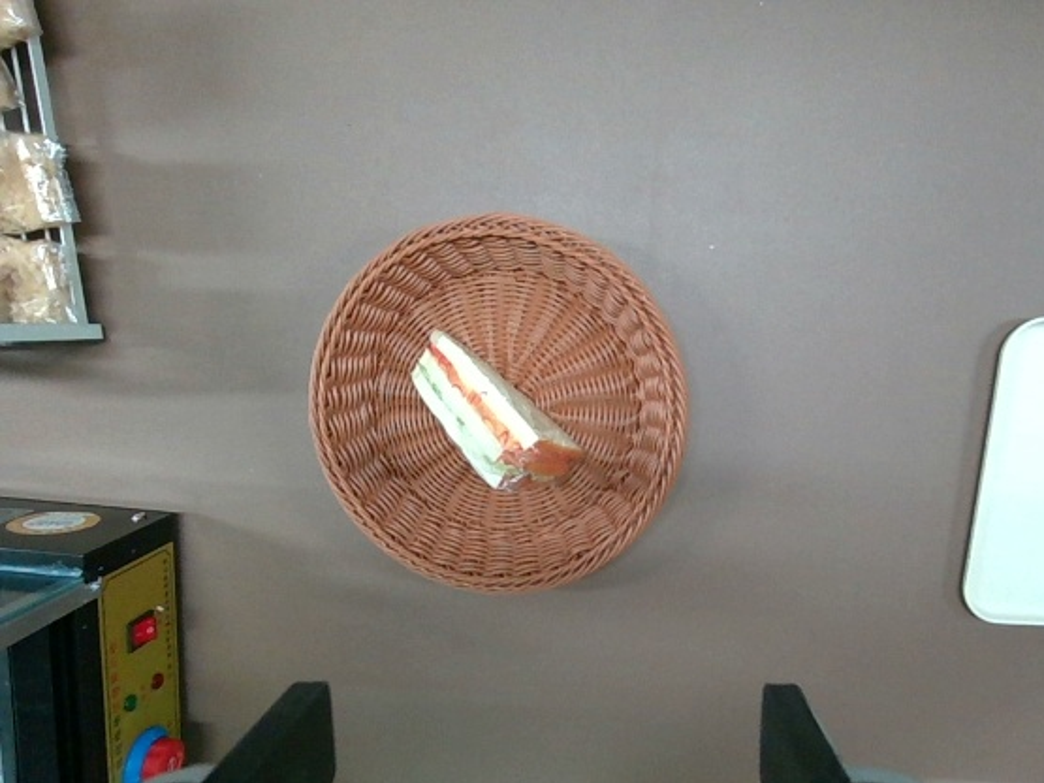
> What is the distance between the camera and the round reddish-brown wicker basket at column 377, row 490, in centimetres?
Approximately 60.4 cm.
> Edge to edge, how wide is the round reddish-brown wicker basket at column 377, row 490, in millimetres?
Approximately 291 mm.
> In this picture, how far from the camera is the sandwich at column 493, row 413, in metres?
The sandwich at column 493, row 413 sits about 0.515 m away.
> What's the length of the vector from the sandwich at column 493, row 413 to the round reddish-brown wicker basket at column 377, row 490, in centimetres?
Looks like 15.4 cm.
